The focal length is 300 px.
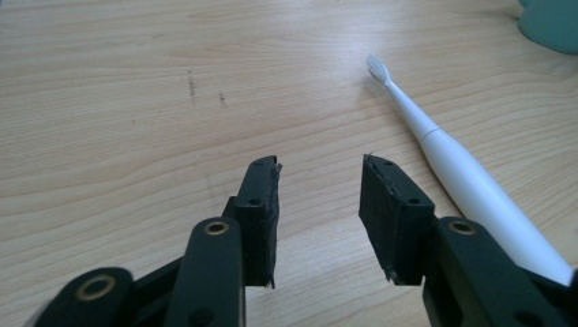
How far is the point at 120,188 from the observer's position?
17.6cm

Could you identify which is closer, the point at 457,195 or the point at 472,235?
the point at 472,235

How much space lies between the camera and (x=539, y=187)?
0.194 m

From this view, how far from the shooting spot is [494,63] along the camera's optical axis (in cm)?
26.7

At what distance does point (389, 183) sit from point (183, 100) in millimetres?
179

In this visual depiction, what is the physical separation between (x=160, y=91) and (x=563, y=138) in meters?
0.304

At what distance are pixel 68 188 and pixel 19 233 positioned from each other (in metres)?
0.031

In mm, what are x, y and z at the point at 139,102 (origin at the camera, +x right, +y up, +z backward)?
(-109, 44, -215)

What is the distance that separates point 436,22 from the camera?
0.299 metres

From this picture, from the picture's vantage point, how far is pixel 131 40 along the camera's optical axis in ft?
0.834

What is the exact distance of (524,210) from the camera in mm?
184

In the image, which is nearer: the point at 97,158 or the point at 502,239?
the point at 502,239

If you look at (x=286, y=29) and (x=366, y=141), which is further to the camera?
(x=286, y=29)

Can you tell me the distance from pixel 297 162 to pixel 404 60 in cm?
14.8

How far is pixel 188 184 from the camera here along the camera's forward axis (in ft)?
0.591

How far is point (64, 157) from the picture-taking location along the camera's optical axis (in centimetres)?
18.6

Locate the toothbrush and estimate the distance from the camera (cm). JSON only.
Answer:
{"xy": [450, 157], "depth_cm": 18.1}

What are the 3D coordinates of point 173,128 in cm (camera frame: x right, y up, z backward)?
(-7.9, 2.4, -20.3)
